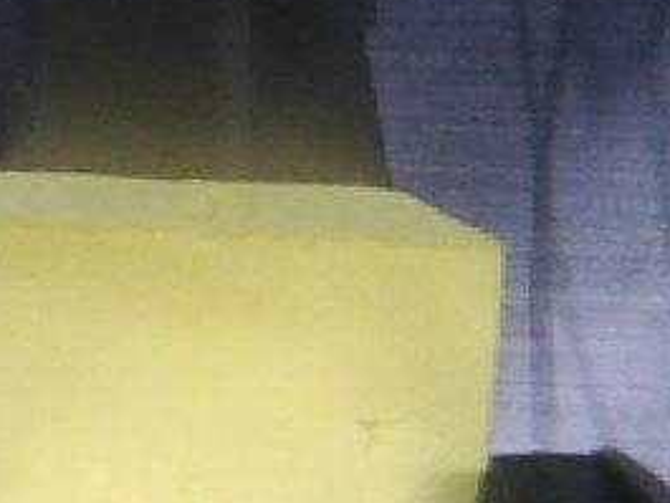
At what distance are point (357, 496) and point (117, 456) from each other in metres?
0.03

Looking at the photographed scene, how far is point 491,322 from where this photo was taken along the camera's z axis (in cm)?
13.5

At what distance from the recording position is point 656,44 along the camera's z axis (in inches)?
7.75

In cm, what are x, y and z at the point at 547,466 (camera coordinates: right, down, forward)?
(1.8, 1.9, 11.5)

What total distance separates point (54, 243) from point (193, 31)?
0.07 metres

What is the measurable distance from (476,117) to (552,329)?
0.04m

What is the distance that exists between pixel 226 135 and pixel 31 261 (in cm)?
6.3

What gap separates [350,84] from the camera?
0.19 metres

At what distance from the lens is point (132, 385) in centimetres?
13.3

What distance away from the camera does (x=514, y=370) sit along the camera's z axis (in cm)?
20.2

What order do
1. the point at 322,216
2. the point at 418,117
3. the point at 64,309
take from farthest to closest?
the point at 418,117, the point at 322,216, the point at 64,309

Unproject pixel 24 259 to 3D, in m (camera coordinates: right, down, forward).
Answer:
(-0.033, 0.001, 0.132)

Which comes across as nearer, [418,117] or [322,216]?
[322,216]

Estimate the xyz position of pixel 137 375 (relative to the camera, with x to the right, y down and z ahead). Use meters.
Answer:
(-0.021, 0.013, 0.133)

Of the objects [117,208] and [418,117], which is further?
[418,117]

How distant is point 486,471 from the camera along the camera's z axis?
0.12m

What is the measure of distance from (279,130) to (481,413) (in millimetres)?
70

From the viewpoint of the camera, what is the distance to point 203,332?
5.25 inches

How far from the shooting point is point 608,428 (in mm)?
206

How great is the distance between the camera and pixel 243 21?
0.19 meters

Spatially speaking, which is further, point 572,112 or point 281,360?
point 572,112

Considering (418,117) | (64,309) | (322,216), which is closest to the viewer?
(64,309)
